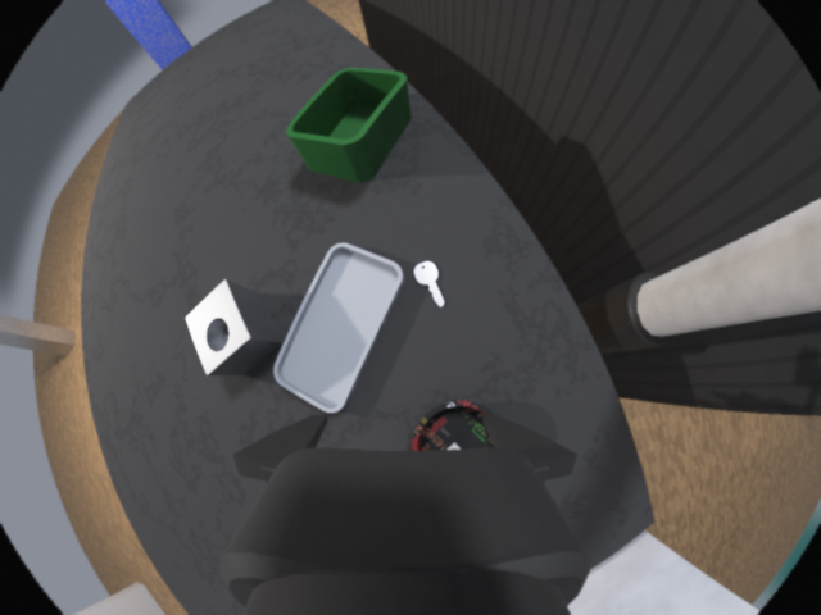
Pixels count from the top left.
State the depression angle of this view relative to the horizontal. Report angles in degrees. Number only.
78

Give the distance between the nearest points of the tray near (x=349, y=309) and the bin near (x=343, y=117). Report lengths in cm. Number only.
9.0

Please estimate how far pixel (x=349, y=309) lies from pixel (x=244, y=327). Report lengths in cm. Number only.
11.0

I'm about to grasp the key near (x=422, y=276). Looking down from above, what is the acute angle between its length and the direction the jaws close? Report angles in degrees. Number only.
67

